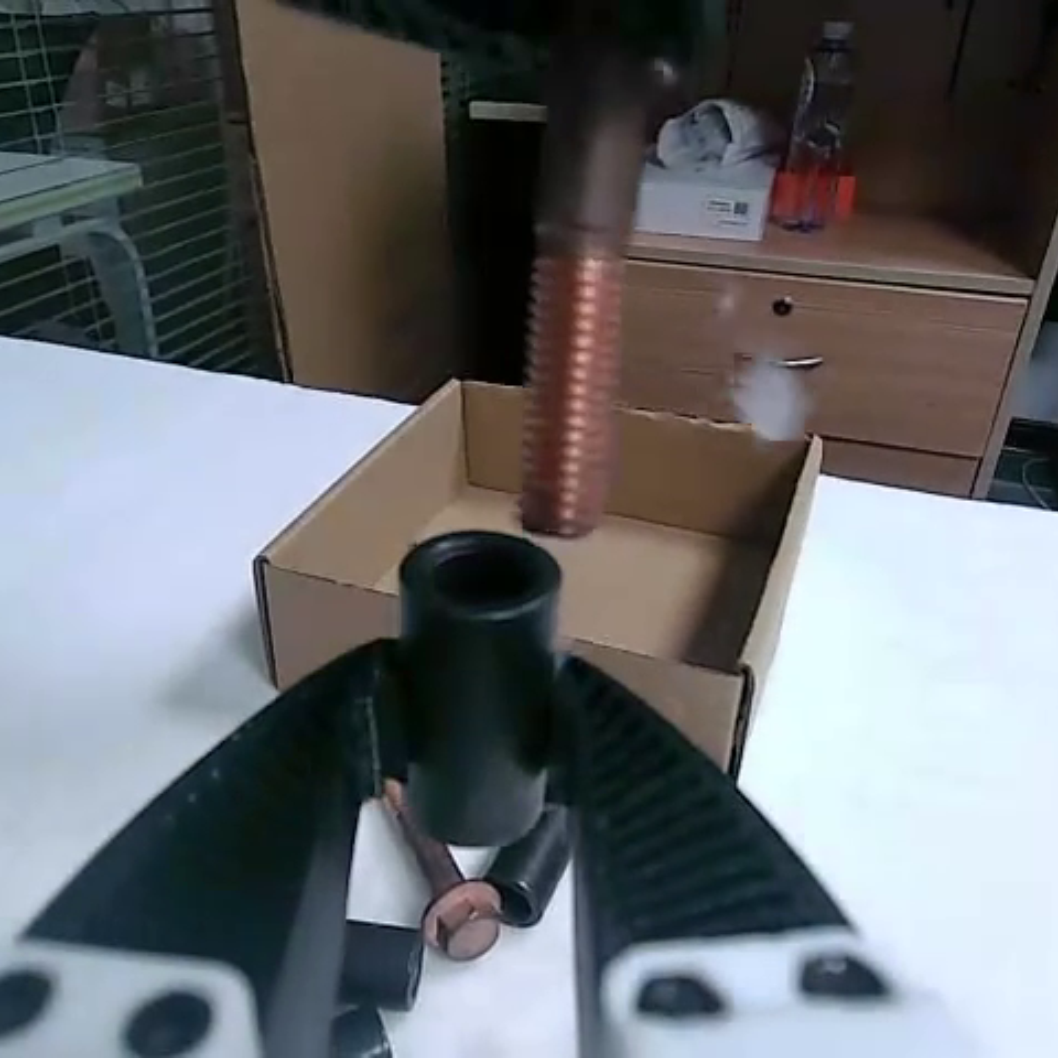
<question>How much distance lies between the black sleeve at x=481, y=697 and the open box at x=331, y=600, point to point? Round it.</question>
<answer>~0.19 m.</answer>
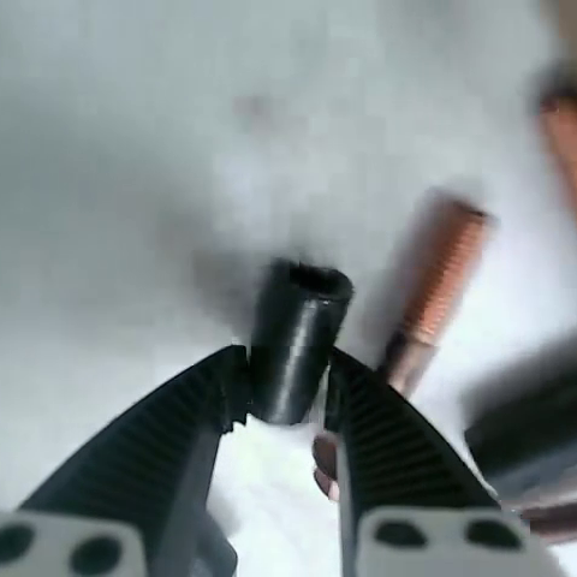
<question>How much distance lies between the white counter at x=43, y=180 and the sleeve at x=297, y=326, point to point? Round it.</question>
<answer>~0.06 m.</answer>
